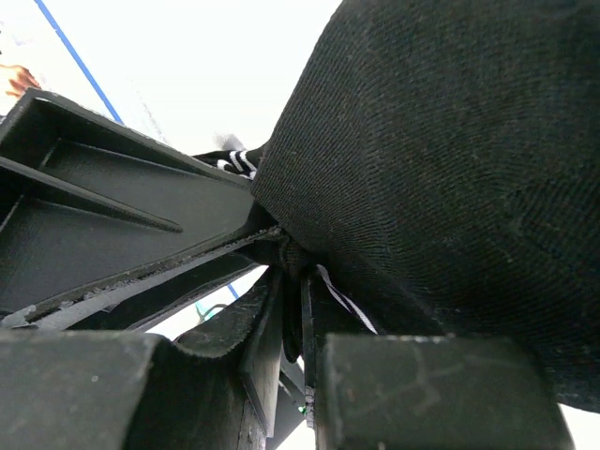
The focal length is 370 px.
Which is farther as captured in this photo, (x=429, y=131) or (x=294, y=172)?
(x=294, y=172)

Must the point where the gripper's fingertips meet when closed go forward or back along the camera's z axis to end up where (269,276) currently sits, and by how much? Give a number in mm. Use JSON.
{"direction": "back", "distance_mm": 23}

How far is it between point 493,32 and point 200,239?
0.09 metres

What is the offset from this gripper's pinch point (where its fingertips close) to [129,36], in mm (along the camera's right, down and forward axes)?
(-73, -101, 11)

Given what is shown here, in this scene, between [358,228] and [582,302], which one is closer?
[582,302]

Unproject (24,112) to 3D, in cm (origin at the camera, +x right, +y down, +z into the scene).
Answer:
(-7.7, -3.0, 9.9)

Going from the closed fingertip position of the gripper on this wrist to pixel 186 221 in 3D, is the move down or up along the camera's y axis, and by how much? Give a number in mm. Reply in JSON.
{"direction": "up", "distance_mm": 19}

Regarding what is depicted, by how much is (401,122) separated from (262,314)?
0.197ft

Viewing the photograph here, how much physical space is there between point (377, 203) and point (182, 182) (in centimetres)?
6.7

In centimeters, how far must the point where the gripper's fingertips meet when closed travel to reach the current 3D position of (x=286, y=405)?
24.5

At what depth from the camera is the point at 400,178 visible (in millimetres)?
73

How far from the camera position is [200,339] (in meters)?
0.07

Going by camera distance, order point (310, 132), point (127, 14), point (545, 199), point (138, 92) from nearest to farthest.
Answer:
point (545, 199) < point (310, 132) < point (127, 14) < point (138, 92)

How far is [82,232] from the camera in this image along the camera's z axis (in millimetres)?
105

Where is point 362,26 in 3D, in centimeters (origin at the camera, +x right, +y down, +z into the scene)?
(0.9, -3.3, 6.2)

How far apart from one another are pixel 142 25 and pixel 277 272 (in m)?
0.11

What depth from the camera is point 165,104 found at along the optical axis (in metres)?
0.18

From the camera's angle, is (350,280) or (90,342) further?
(350,280)

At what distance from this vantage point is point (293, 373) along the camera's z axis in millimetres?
338

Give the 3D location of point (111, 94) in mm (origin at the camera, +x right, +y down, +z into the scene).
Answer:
(-130, -85, 241)

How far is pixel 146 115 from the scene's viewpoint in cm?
21.1

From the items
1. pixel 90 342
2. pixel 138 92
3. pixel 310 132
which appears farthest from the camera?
pixel 138 92

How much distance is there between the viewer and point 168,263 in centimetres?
10.6

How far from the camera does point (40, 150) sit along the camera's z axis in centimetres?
10.7

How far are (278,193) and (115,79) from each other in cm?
16.8

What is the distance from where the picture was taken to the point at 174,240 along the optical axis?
11.0 cm

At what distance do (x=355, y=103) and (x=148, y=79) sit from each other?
0.14 m
